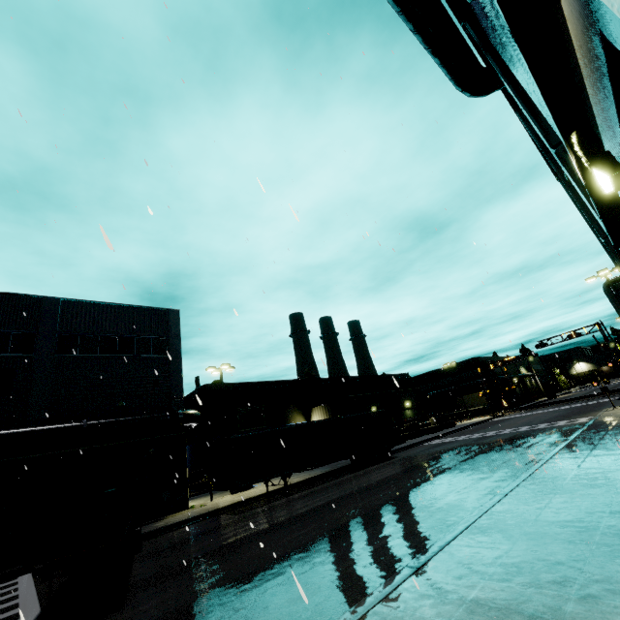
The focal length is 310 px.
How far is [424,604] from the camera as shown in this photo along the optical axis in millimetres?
4852

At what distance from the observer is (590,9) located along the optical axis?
5.32ft

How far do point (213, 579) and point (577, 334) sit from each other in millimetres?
52668

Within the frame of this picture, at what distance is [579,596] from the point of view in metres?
4.26

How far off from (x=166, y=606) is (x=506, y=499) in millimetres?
9331

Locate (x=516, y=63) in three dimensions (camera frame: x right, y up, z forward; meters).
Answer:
(3.89, 4.63, 5.82)

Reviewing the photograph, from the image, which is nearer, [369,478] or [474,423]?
[369,478]

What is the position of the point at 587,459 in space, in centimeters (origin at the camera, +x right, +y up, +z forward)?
(1000, -539, 1117)

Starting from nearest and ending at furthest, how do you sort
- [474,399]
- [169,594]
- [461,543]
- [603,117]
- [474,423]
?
1. [603,117]
2. [461,543]
3. [169,594]
4. [474,423]
5. [474,399]

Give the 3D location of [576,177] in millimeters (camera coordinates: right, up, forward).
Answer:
(5562, 2756, 6461)

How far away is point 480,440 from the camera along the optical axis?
25406 millimetres

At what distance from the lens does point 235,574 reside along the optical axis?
8.46 meters

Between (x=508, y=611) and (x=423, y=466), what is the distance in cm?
1629

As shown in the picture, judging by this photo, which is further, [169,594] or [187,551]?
[187,551]

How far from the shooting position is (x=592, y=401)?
3909 centimetres

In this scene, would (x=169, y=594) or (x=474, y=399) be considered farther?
(x=474, y=399)

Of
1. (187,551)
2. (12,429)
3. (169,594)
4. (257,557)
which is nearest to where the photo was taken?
(169,594)

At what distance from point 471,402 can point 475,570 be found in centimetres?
6089

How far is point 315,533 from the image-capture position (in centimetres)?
1058

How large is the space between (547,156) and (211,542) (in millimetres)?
21558

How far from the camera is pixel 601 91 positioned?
2.27 metres

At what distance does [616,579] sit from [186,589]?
364 inches

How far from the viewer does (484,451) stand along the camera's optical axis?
19375mm
